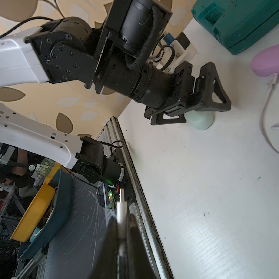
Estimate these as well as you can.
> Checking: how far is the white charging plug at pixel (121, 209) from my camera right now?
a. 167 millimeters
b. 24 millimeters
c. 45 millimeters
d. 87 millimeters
d
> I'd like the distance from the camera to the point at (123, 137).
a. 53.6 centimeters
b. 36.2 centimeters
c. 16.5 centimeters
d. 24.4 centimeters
a
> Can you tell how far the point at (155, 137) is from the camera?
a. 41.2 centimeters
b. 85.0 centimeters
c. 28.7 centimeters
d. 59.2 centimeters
a
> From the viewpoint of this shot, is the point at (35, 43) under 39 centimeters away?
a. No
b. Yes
b
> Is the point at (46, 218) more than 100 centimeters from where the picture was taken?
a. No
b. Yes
a
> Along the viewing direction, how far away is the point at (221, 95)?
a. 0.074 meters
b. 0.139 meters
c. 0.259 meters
c
